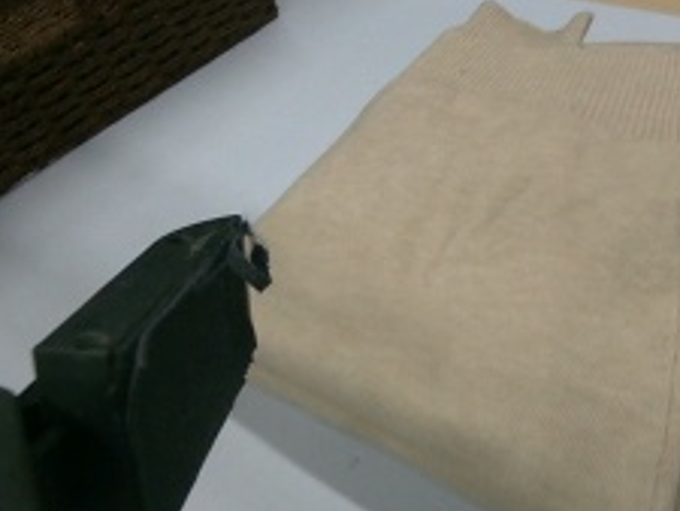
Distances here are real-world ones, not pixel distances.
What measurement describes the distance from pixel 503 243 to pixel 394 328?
5.9cm

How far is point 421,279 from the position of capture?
0.902ft

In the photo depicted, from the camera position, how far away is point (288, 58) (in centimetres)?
47.9

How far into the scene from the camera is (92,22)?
42.1 centimetres

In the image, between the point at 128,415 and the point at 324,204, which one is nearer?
the point at 128,415

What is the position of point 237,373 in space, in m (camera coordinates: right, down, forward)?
(-0.013, 0.015, 0.091)

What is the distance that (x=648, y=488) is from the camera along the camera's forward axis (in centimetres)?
18.9

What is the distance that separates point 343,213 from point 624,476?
165 mm

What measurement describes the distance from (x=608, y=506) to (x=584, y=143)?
15.9 cm

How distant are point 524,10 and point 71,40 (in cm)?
30.7

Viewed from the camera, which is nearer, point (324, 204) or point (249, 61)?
point (324, 204)

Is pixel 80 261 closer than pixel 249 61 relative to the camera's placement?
Yes

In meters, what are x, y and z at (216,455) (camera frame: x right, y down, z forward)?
(-0.048, 0.079, 0.279)

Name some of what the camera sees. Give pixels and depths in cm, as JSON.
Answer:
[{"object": "sweater", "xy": [530, 258], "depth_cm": 26.2}]

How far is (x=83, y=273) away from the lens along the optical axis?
0.366 m

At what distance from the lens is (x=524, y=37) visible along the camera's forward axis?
1.199 feet

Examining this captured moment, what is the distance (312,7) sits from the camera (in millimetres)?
530

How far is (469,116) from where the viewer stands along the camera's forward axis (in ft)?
1.027
